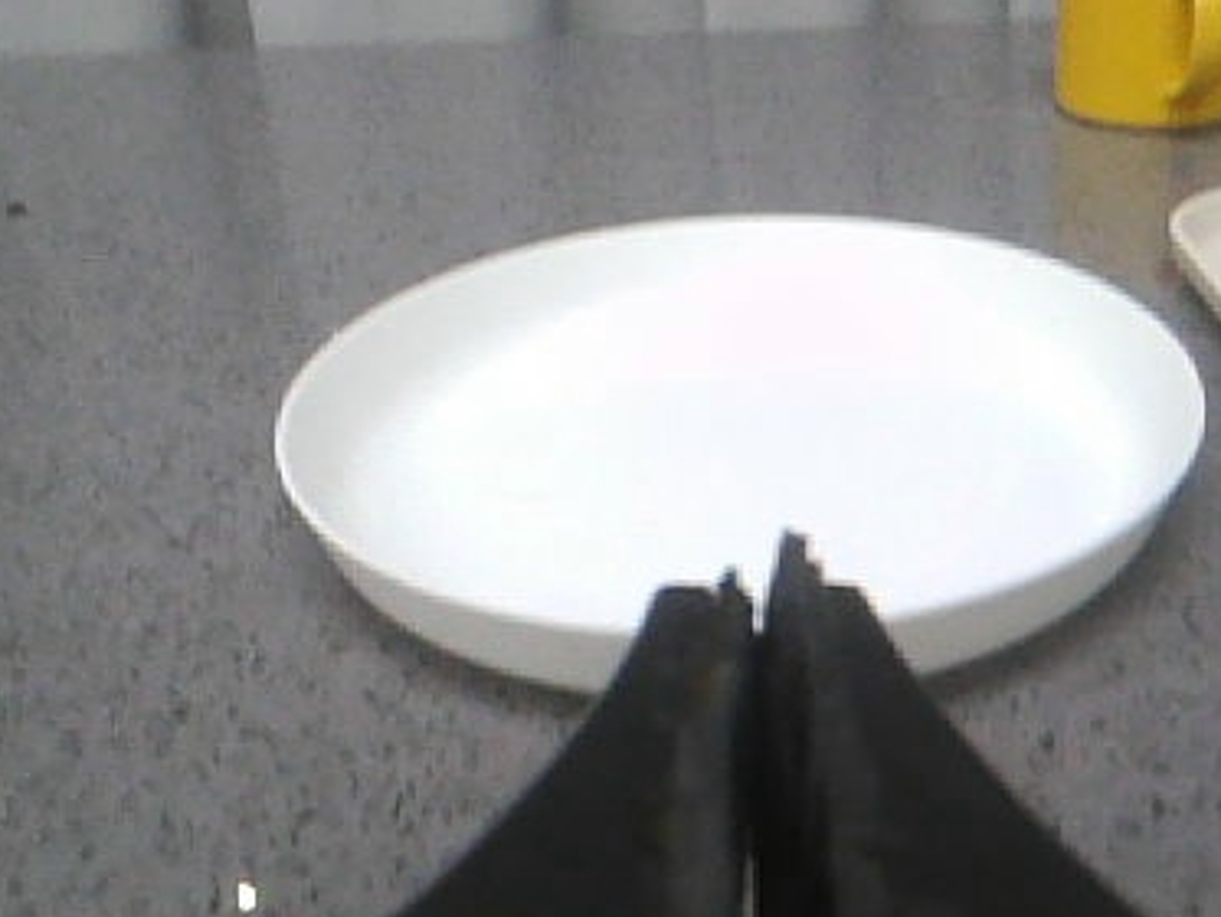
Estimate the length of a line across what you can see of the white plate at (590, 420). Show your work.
Actual span ≈ 17.4 cm
Edge pixels: (281, 477), (1202, 417)
Span in the image = √((1202 − 281)² + (477 − 417)²) = 923 px
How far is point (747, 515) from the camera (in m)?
0.319
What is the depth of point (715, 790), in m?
0.090
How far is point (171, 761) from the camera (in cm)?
25.5
